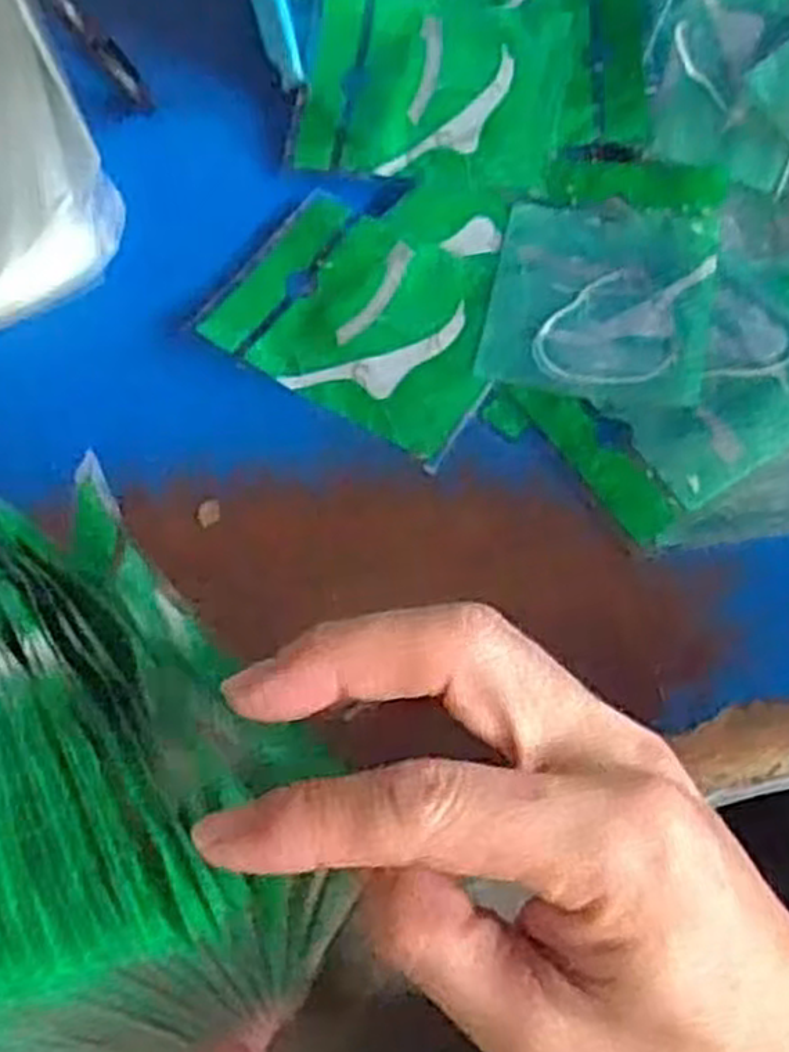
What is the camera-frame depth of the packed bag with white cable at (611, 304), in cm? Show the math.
Opposite edges: (488, 304), (711, 304)
Physical size across the view ~ 10.5 cm
Size in pixels = 711 - 488 = 223 px
Focal length ~ 1040 px
Depth = focal length * physical size / size in pixels = 1040 * 10.5 / 223 = 49.0 cm
